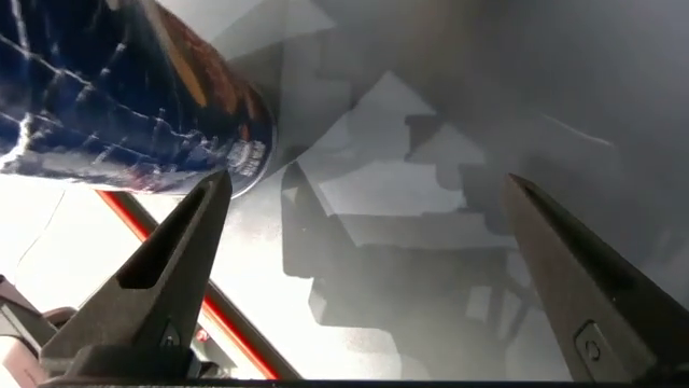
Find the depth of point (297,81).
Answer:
Approx. 20.1 centimeters
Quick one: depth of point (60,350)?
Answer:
Approx. 6.2 centimeters
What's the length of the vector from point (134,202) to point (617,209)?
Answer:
Approx. 26.4 centimeters
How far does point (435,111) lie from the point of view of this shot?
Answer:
Approx. 19.7 centimeters
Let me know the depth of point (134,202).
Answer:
Approx. 19.2 centimeters
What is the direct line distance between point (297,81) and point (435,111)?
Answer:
Approx. 8.0 centimeters
